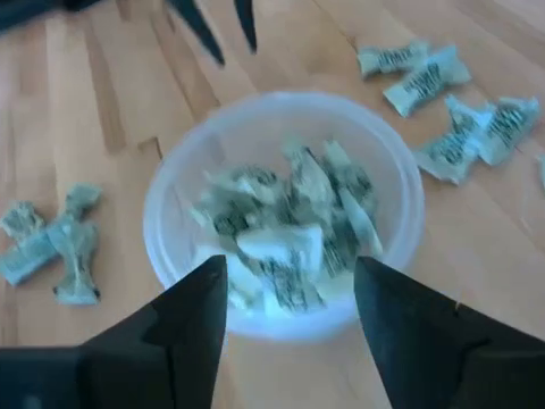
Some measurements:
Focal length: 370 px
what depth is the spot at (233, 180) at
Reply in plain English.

Depth: 0.162 m.

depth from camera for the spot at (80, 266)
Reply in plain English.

Maybe 0.226 m.

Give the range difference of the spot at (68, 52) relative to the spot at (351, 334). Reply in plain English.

The spot at (68, 52) is farther by 0.188 m.

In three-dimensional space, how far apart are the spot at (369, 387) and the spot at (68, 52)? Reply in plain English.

About 0.413 m.

